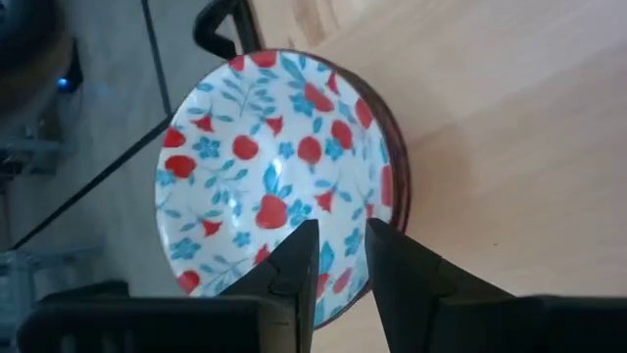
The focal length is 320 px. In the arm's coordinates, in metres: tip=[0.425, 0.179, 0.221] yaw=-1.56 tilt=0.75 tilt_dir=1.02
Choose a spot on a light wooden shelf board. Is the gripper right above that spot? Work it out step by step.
Light wooden shelf board: pixel (500, 137)
Spot straight below the gripper: (427, 217)
Error right in the picture ≈ 0.035 m
Error up in the picture ≈ 0.042 m
Picture right, in the arm's axes = (cos(yaw), sin(yaw)) = (cos(-1.56), sin(-1.56)) = (0.011, -1.000)
Picture up, in the arm's axes = (-sin(yaw), cos(yaw)) = (1.000, 0.011)
Move = error right × picture right + error up × picture up = 0.035 × (0.011, -1.000) + 0.042 × (1.000, 0.011) = (0.042, -0.035) m
Target = tip + move = (0.425, 0.179) + (0.042, -0.035) = (0.467, 0.144) m
Length of the move = √(0.042² + (-0.035)²) = 0.055 m
Lined up (within 0.02 m)? 0.055 ≥ 0.02, so no
